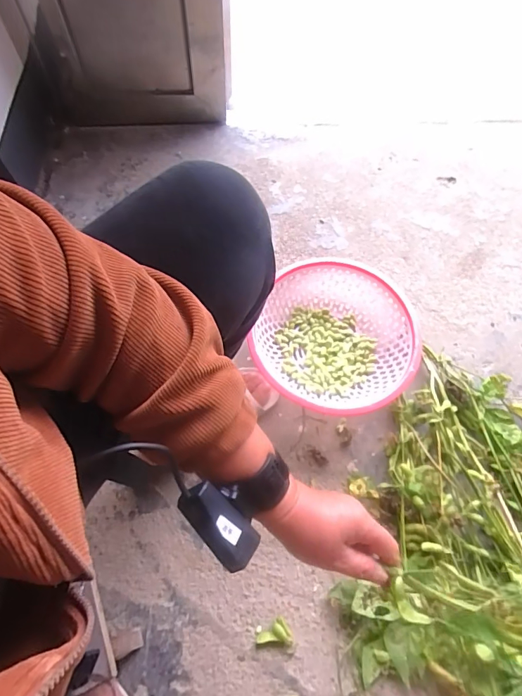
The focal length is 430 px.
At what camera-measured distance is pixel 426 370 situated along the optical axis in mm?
783

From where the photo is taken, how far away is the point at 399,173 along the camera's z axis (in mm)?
971

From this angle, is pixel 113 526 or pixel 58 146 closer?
pixel 113 526

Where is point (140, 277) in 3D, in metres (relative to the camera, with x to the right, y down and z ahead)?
(-0.090, -0.053, 0.315)

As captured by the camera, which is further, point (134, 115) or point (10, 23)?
point (134, 115)

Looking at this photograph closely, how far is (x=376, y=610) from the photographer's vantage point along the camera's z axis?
2.092 ft

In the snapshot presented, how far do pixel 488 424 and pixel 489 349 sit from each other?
16.1 centimetres

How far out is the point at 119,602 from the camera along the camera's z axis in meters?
0.645

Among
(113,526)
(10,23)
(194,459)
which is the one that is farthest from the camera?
(10,23)

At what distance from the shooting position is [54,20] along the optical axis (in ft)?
3.131

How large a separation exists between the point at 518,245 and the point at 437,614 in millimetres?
781

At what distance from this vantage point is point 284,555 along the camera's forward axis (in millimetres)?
683

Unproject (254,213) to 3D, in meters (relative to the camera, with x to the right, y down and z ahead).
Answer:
(-0.007, -0.127, 0.397)

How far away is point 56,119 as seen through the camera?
3.172 feet

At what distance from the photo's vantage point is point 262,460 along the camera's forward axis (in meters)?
0.376

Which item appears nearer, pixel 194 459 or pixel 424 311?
pixel 194 459

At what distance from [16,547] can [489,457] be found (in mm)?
722

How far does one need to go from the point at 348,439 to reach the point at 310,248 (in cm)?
39.6

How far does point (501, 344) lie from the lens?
2.718 feet

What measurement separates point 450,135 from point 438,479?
0.791 metres

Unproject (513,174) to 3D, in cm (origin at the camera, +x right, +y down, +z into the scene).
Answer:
(57.4, -39.7, 98.4)

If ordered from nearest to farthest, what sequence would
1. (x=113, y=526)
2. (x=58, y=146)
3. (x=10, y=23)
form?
(x=113, y=526) → (x=10, y=23) → (x=58, y=146)

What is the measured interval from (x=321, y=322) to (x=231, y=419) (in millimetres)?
491
